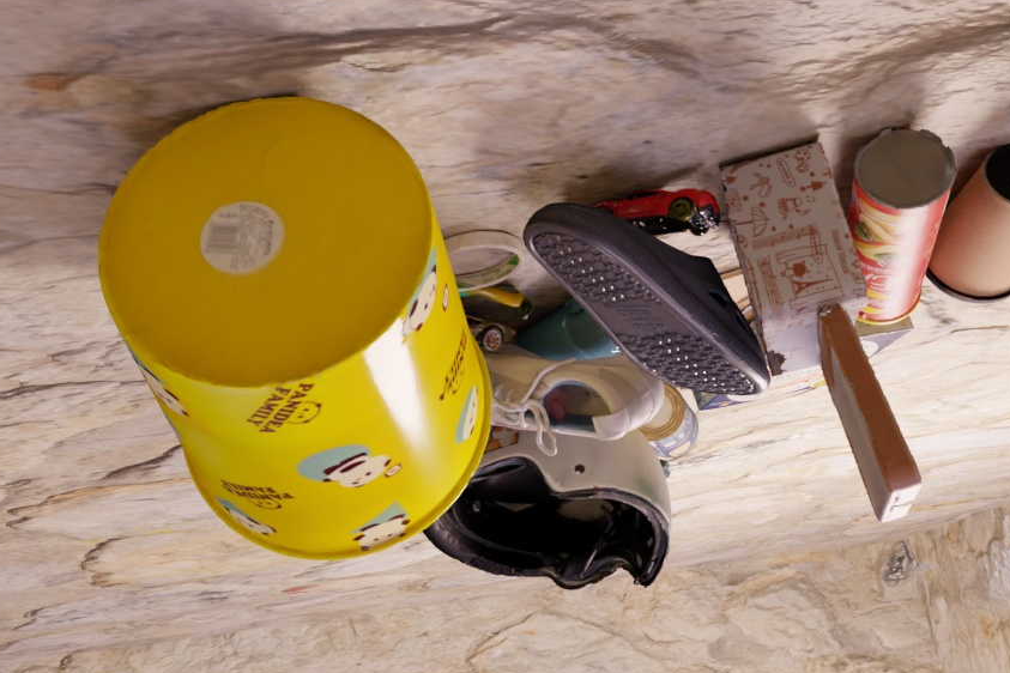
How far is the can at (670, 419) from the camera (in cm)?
133.3
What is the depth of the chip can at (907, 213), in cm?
87.9
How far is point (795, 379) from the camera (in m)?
1.190
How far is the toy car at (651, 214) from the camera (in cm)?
83.0
